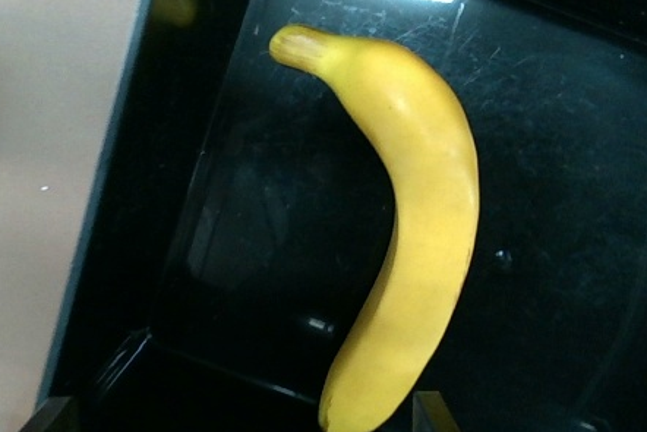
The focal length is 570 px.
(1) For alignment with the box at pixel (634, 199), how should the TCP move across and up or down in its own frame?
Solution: 16.5 cm right / 5.1 cm up
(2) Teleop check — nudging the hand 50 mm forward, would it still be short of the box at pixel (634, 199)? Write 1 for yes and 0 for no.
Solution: 1
